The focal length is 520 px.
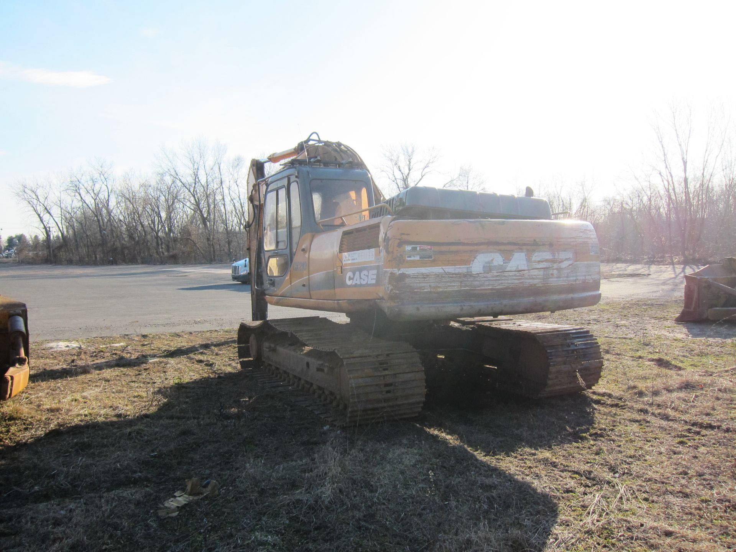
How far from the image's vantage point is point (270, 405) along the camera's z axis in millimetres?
5531

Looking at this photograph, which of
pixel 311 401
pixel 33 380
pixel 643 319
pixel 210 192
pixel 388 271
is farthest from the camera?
pixel 210 192

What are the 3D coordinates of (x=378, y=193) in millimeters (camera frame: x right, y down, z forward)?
(145, -1105, 6863)

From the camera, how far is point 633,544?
106 inches

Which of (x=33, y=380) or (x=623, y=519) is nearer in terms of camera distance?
(x=623, y=519)

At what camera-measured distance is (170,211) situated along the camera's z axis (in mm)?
65562

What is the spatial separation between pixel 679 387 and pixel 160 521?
17.4 feet

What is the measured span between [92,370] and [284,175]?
3853 millimetres

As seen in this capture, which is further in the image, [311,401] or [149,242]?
[149,242]

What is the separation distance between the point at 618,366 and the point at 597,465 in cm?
352

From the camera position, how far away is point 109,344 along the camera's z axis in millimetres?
9250

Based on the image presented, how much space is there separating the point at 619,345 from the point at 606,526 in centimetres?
594

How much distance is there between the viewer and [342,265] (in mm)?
4965

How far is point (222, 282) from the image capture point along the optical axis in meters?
25.3

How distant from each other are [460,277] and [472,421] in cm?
147

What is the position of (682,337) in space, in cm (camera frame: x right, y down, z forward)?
(529, 103, 868)

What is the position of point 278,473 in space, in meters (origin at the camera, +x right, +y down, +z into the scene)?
(-0.62, 1.37, 3.59)

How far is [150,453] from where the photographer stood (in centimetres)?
412

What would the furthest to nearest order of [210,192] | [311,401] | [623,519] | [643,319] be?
[210,192] → [643,319] → [311,401] → [623,519]

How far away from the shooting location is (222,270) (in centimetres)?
3694

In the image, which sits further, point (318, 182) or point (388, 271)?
point (318, 182)

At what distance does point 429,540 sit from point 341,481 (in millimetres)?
841

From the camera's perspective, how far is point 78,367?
734 cm
